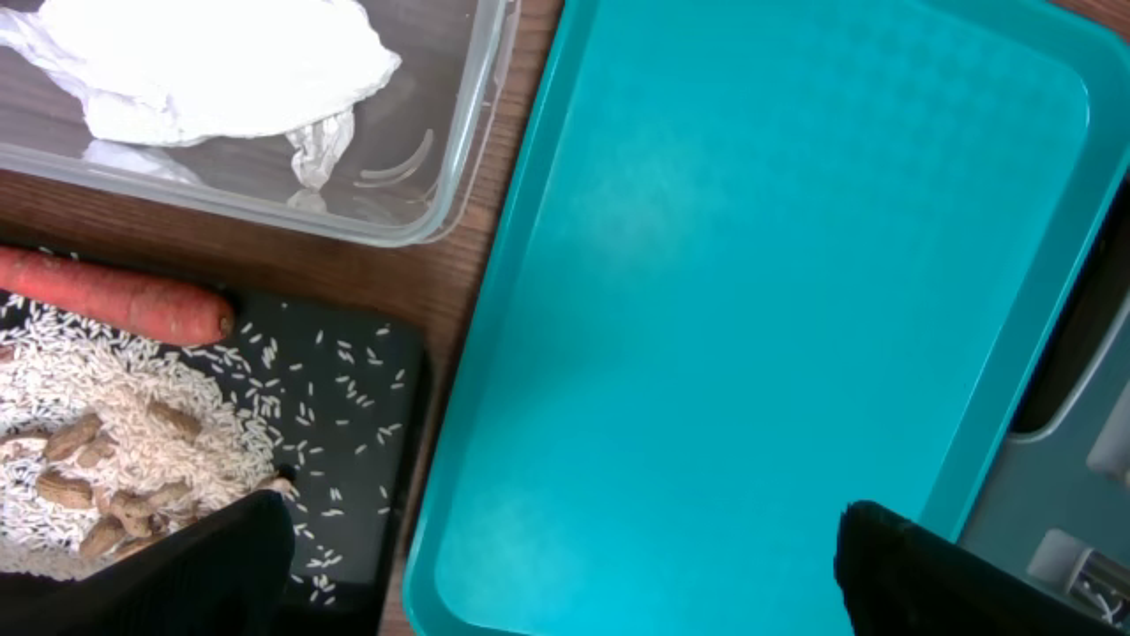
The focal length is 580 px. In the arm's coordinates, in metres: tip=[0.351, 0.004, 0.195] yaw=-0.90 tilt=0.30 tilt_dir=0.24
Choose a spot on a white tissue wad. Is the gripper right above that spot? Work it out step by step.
White tissue wad: at (186, 71)
Where the gripper would land: (514, 316)
Error right in the picture ≈ -0.127 m
Error up in the picture ≈ 0.104 m
Picture right, in the arm's axes = (cos(yaw), sin(yaw)) = (cos(-0.90), sin(-0.90)) = (0.622, -0.783)
Picture up, in the arm's axes = (-sin(yaw), cos(yaw)) = (0.783, 0.622)
Move = error right * picture right + error up * picture up = -0.127 * (0.622, -0.783) + 0.104 * (0.783, 0.622) = (0.002, 0.164) m
Target = tip + move = (0.351, 0.004) + (0.002, 0.164) = (0.353, 0.168) m
Length of the move = sqrt(0.002^2 + 0.164^2) = 0.164 m
Lined up (within 0.02 m)? 0.164 >= 0.02, so no
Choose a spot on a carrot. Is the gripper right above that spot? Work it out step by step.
Carrot: at (154, 308)
Where the gripper would land: (514, 316)
Error right in the picture ≈ -0.156 m
Error up in the picture ≈ 0.010 m
Picture right, in the arm's axes = (cos(yaw), sin(yaw)) = (cos(-0.90), sin(-0.90)) = (0.622, -0.783)
Picture up, in the arm's axes = (-sin(yaw), cos(yaw)) = (0.783, 0.622)
Move = error right * picture right + error up * picture up = -0.156 * (0.622, -0.783) + 0.010 * (0.783, 0.622) = (-0.089, 0.128) m
Target = tip + move = (0.351, 0.004) + (-0.089, 0.128) = (0.262, 0.132) m
Length of the move = sqrt((-0.089)^2 + 0.128^2) = 0.156 m
Lined up (within 0.02 m)? 0.156 >= 0.02, so no
